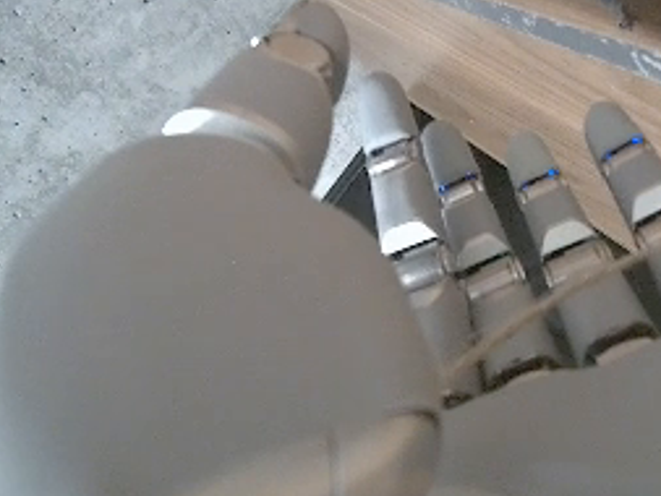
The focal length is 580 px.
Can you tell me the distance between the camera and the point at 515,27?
0.32m

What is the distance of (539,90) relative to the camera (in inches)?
14.29

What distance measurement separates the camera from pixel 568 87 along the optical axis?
0.32 metres

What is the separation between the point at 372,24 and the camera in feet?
2.03

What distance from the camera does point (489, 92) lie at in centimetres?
45.3

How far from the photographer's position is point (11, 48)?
29.23 inches

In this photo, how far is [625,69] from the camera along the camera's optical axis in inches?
9.84

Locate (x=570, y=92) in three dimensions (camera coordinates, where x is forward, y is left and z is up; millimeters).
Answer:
(323, -143, 85)

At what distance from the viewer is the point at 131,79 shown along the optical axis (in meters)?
0.80

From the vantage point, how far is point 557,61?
0.31 m

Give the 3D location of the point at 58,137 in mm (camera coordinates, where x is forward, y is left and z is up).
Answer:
(801, 321, 126)
